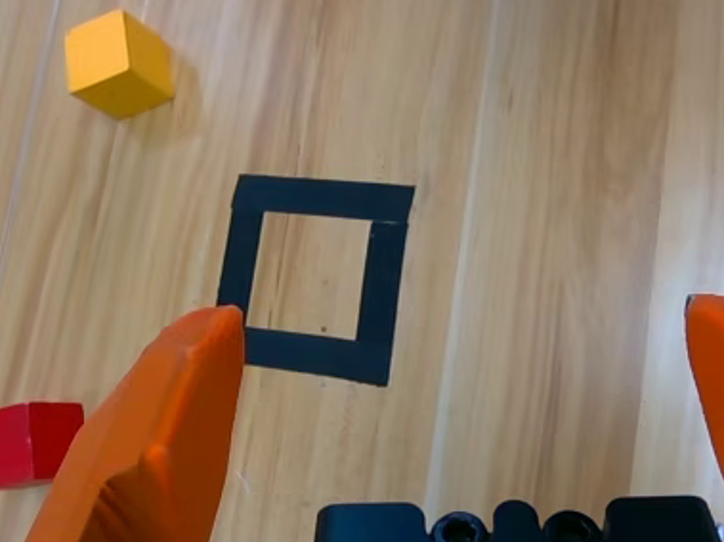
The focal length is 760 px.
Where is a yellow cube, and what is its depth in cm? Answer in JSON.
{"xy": [117, 56], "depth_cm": 39.9}
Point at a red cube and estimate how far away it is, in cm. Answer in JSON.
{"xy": [20, 441], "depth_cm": 37.7}
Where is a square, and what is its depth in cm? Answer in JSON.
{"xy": [363, 357], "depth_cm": 37.4}
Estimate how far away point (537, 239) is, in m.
0.359
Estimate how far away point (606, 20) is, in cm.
36.7
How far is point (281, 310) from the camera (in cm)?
39.1
